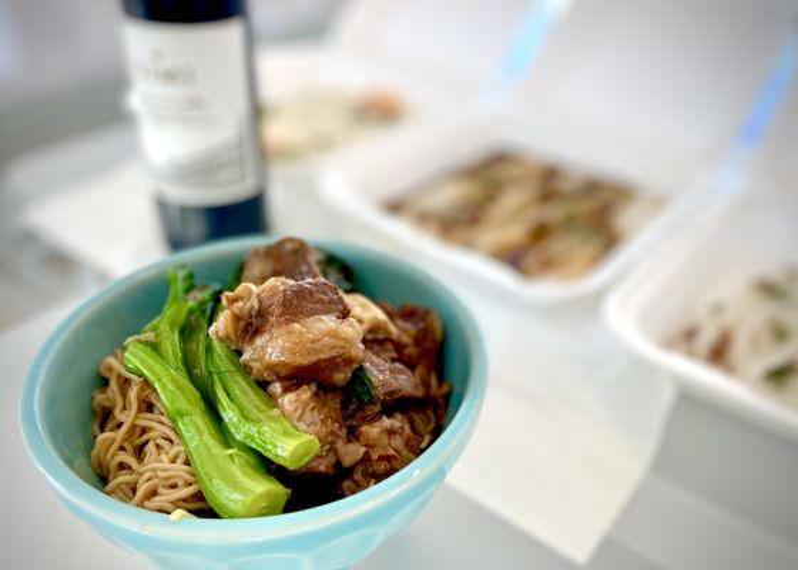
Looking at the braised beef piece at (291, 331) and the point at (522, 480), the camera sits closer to the braised beef piece at (291, 331).
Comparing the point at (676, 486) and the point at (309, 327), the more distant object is the point at (676, 486).
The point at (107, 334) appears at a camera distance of 42.7 cm.
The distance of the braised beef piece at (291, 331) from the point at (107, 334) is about 9.2 cm.
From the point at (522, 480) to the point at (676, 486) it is 7.0 cm.
